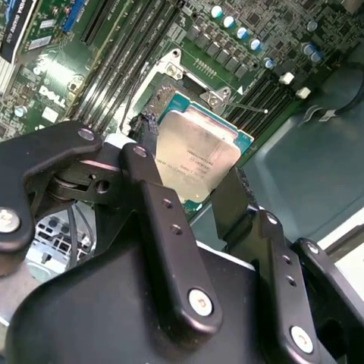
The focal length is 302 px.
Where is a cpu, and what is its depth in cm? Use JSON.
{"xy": [199, 155], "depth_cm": 15.0}
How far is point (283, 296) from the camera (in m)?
0.080
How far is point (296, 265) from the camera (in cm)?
9.9
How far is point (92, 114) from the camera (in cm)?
28.5
